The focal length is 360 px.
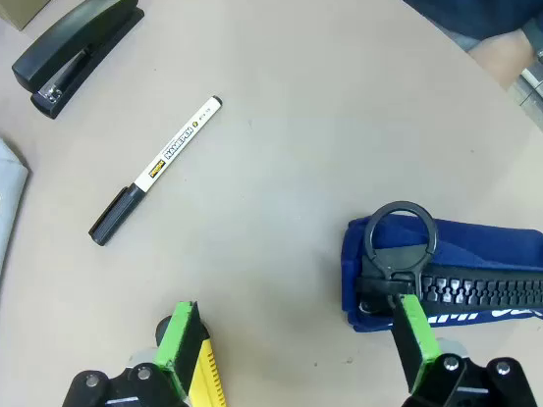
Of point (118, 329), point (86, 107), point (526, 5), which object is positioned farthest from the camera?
point (526, 5)

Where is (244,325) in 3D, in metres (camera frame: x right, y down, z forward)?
(-0.019, 0.088, 0.245)

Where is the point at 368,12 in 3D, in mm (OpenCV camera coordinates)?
(94, -188, 301)

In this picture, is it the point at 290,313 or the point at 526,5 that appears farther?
the point at 526,5

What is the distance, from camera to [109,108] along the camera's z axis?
26.0cm

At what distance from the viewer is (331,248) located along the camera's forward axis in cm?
26.0

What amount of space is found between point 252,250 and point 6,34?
33.6 centimetres

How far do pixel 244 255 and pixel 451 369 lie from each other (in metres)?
0.18

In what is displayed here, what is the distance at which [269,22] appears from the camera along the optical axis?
287mm

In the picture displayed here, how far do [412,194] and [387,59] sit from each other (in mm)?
127

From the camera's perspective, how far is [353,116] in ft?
0.92

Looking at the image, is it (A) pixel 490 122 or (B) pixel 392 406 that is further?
(A) pixel 490 122

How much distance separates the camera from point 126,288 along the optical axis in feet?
0.79

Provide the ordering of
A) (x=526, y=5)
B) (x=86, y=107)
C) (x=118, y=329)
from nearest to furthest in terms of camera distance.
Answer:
(x=118, y=329), (x=86, y=107), (x=526, y=5)

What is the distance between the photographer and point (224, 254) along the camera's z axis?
25.1 cm

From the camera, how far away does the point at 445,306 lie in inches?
6.77

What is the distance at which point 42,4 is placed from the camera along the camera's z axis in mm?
252

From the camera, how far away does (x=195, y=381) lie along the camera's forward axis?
0.739ft

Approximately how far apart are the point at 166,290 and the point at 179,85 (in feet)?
0.53

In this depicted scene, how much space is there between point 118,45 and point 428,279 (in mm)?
300

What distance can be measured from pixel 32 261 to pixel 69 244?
3.8 cm

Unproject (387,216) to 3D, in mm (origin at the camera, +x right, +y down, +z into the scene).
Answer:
(69, 7, 201)
